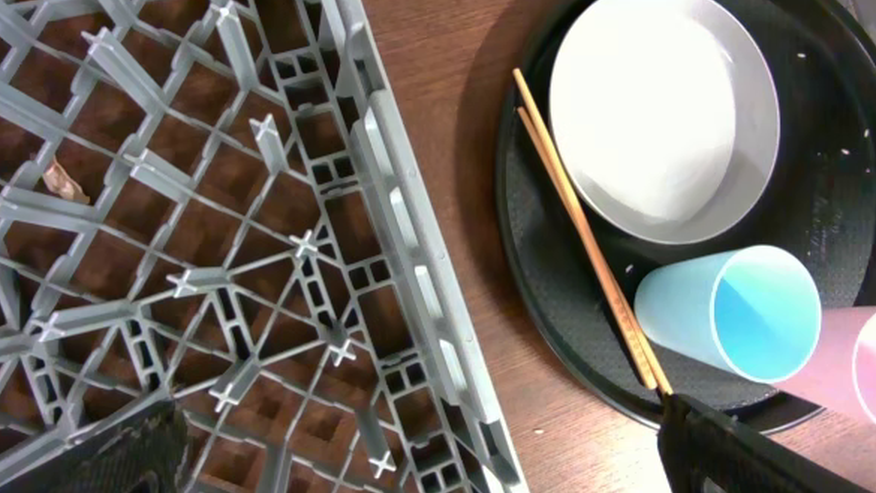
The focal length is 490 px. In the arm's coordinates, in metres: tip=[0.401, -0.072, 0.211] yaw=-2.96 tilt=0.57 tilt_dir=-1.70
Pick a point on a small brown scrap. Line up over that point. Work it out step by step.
Small brown scrap: pixel (57, 177)
Where the gripper would land: (359, 333)
Gap right in the image ~ -0.171 m
Gap up in the image ~ 0.086 m
Image right, in the arm's axes = (cos(yaw), sin(yaw)) = (cos(-2.96), sin(-2.96)) = (-0.984, -0.181)
Image up, in the arm's axes = (-sin(yaw), cos(yaw)) = (0.181, -0.984)
Move = gap right * image right + gap up * image up = -0.171 * (-0.984, -0.181) + 0.086 * (0.181, -0.984) = (0.184, -0.054) m
Target = tip + move = (0.401, -0.072) + (0.184, -0.054) = (0.585, -0.126) m
Distance to move = sqrt(0.184**2 + (-0.054)**2) = 0.192 m
Lined up already (within 0.02 m)? 0.192 >= 0.02, so no
